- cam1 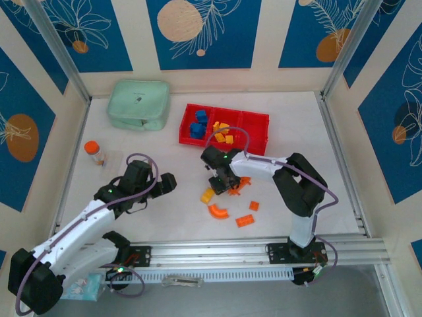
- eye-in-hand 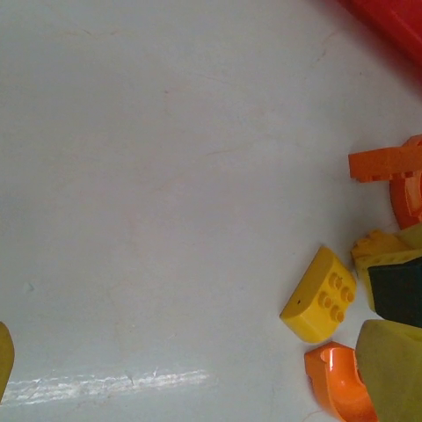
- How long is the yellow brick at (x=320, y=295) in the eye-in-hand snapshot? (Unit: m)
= 0.060
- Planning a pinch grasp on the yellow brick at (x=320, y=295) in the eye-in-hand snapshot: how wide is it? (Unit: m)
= 0.037
